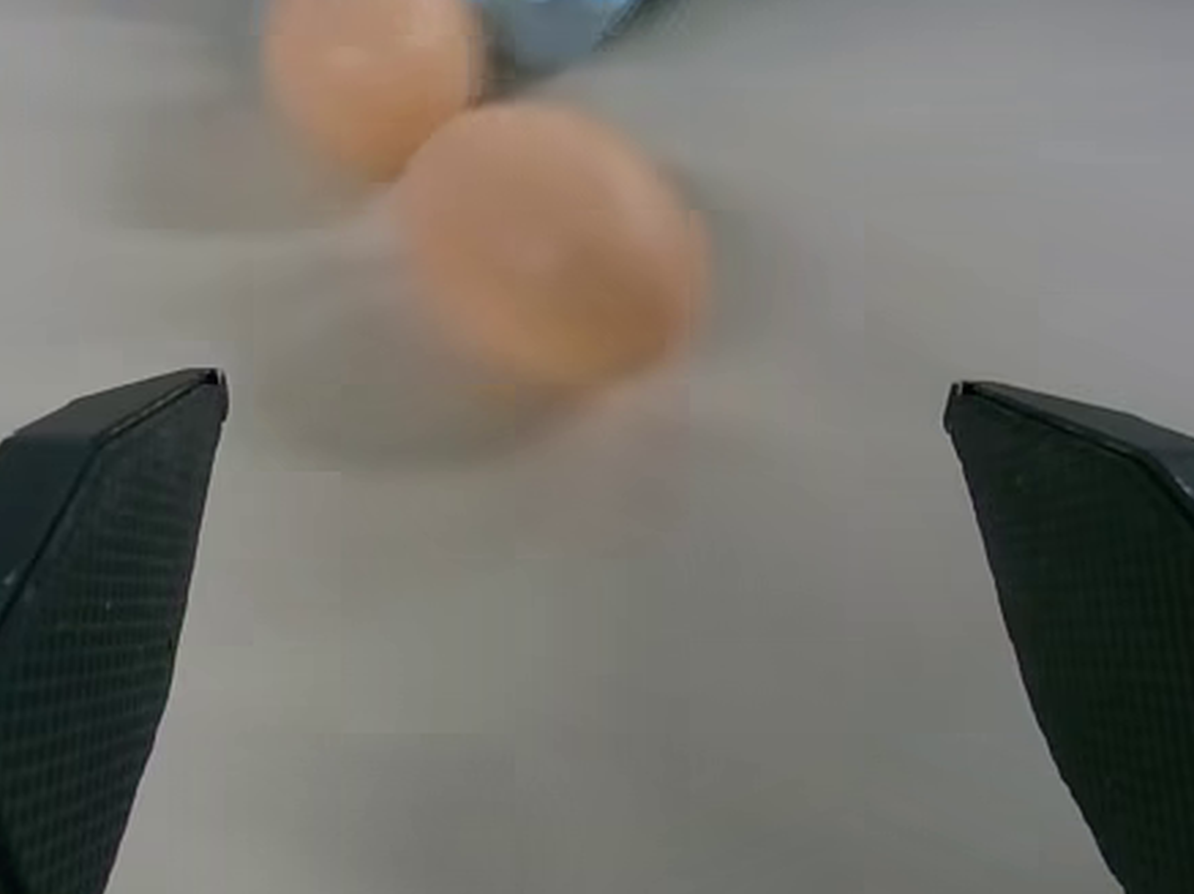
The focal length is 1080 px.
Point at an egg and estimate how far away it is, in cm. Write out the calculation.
Location: (554, 252)
Edge pixels: (436, 136), (657, 357)
Size in pixels = √((657 - 436)² + (357 - 136)²) = 313 px
Real size ≈ 4.6 cm
Distance = focal length · real size / size in pixels = 1080 · 4.6 / 313 = 15.9 cm
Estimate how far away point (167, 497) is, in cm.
8.7
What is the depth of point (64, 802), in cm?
6.7
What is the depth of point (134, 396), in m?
0.090
